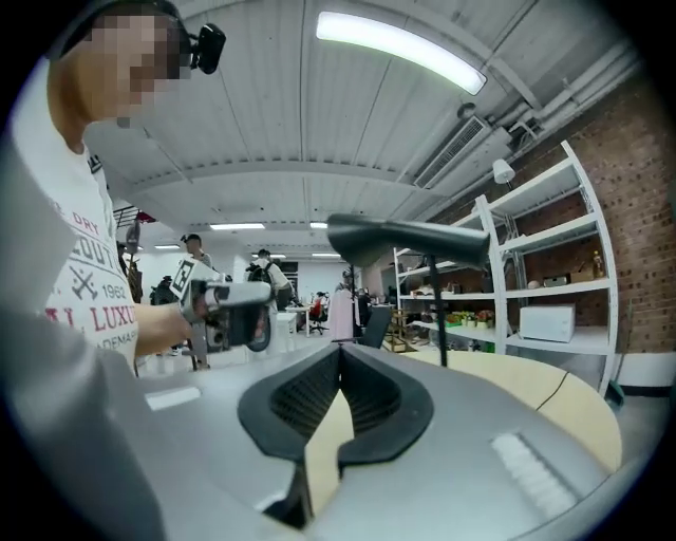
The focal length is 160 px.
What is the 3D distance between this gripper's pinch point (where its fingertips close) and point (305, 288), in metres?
4.625

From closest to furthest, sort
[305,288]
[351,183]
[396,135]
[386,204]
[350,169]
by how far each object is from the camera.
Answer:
[396,135] → [350,169] → [351,183] → [386,204] → [305,288]

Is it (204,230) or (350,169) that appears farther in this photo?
(204,230)

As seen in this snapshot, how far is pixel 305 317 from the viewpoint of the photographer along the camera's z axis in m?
4.096

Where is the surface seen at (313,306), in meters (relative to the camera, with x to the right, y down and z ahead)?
(-0.744, 1.054, 4.199)

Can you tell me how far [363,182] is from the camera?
240.4 centimetres

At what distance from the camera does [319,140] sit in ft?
5.202

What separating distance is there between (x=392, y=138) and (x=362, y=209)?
1.775 meters

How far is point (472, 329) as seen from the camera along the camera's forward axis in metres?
1.478

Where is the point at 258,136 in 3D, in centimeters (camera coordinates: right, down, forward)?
(-96.5, -153.7, 142.7)

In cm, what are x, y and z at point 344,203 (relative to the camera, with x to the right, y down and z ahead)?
(8.2, -128.3, 302.8)

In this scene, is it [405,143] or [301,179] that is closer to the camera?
[405,143]

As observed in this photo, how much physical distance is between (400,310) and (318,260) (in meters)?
2.813

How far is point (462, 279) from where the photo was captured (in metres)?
2.093

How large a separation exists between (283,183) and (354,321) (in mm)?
2487

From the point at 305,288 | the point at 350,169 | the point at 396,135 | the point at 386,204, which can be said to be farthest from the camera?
the point at 305,288

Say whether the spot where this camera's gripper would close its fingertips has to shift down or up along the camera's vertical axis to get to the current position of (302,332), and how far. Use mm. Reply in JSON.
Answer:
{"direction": "down", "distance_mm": 1700}

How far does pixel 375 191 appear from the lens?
2.657 m

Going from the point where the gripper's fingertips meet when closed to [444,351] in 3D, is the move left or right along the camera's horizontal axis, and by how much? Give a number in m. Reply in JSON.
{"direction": "right", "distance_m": 0.139}

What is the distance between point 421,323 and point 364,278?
7.912 feet

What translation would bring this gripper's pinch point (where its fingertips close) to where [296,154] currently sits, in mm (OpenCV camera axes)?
(-576, -1540, 1688)

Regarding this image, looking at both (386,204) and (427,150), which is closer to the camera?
(427,150)

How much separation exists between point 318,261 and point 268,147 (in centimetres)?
342.6

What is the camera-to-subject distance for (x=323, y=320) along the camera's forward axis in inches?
167.12

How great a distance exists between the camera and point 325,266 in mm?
4774

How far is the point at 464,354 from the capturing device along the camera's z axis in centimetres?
67.1

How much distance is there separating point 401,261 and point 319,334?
2.768 meters
